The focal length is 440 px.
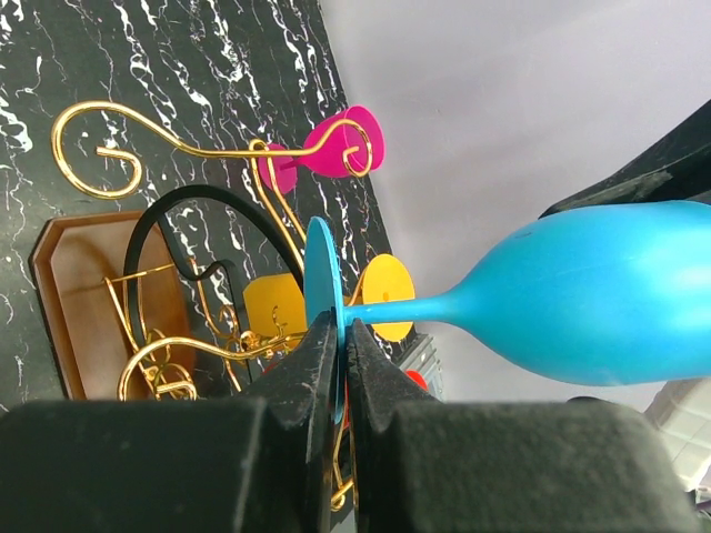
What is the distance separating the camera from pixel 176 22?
539mm

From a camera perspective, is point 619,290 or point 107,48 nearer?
point 619,290

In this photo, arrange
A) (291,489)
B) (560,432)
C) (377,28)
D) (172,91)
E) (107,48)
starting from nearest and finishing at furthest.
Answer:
(560,432) < (291,489) < (107,48) < (172,91) < (377,28)

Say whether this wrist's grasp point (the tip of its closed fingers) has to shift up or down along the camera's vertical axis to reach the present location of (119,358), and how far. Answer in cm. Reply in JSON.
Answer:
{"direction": "down", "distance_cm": 7.3}

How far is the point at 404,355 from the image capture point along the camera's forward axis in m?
0.89

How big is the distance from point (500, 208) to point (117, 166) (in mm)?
584

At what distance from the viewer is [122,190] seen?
45.5cm

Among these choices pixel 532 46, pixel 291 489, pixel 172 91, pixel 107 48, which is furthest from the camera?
pixel 532 46

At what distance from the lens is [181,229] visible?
20.67 inches

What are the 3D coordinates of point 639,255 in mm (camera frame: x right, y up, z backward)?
(104, 5, -153)

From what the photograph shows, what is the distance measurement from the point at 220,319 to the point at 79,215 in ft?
0.64

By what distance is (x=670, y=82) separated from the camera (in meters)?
0.55

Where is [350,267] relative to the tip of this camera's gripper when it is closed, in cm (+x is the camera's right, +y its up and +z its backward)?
(0.7, 2.3, -62.1)

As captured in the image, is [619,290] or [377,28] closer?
[619,290]

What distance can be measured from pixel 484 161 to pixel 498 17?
0.705 ft

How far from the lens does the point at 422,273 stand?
89.2cm

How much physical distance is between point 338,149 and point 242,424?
526mm

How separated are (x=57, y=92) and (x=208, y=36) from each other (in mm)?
223

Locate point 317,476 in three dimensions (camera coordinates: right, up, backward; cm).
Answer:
(-0.4, -2.9, -6.1)

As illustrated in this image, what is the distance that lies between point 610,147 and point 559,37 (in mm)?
172

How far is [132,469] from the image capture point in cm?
3.0

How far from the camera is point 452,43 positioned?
0.70m

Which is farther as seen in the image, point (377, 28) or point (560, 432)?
point (377, 28)

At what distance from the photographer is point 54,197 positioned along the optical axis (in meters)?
0.42

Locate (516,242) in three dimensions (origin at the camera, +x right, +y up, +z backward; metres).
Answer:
(0.068, 0.011, -0.176)

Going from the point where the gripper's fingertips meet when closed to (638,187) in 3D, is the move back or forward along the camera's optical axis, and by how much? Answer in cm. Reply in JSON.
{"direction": "forward", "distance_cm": 6.4}

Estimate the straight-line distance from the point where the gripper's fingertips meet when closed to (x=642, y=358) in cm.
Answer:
10.6
